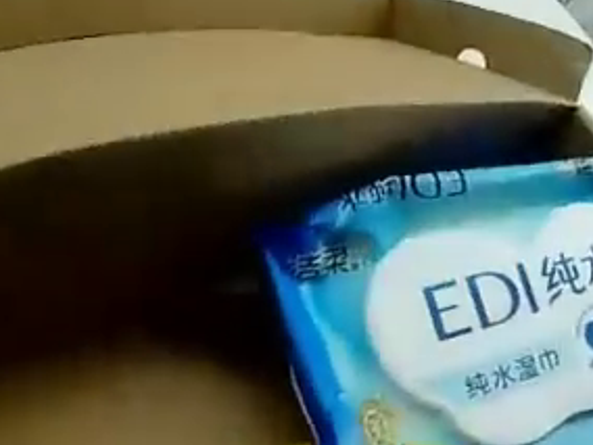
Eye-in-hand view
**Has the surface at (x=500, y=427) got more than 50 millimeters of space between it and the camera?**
Yes.

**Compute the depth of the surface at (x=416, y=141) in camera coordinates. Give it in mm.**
Roughly 142 millimeters.

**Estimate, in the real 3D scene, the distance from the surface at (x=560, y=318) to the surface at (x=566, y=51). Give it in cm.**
Roughly 16 centimeters.

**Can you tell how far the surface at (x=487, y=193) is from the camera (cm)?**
Roughly 14 centimeters.

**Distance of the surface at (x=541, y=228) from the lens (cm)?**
Roughly 13 centimeters.

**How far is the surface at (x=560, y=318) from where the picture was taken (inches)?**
Roughly 5 inches.

